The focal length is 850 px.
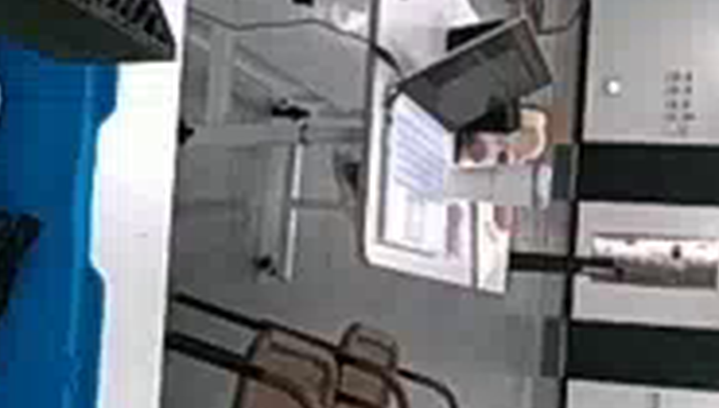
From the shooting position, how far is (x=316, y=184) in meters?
2.839

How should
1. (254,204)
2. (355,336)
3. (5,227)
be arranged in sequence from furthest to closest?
(254,204), (355,336), (5,227)

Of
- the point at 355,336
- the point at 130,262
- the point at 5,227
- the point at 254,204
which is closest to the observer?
the point at 5,227

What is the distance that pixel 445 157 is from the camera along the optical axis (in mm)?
1642

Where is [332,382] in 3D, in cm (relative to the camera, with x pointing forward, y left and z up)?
(185.9, 5.6, -39.5)

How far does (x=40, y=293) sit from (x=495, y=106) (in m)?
1.257

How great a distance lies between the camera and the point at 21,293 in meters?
0.458

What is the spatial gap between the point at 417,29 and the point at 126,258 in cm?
95.8

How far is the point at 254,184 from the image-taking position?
2.470m

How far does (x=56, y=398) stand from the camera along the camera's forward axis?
0.446m

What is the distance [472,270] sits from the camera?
1.919 metres

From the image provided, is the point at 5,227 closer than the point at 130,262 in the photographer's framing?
Yes

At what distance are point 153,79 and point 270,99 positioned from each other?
1.950 m

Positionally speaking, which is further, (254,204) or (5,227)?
(254,204)

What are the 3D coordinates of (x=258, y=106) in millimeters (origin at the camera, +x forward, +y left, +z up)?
(2507, 279, 274)

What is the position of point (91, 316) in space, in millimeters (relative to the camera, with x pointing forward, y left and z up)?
(457, 137, -60)

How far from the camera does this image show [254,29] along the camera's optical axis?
8.283 feet

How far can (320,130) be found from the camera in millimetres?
1419

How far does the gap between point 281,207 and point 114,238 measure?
6.511 ft

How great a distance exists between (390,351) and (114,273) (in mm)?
1678

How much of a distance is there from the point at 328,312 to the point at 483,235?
1191mm

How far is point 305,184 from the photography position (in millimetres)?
2758

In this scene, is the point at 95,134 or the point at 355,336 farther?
the point at 355,336
